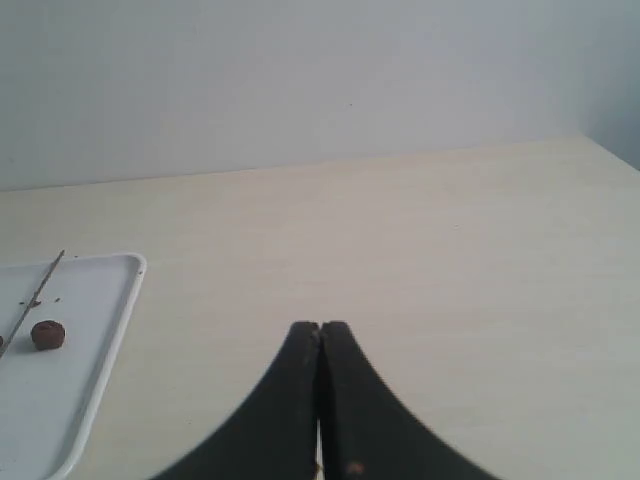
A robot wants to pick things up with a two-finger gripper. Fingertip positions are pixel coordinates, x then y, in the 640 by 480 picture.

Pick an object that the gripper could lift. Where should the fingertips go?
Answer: [[19, 352], [80, 326]]

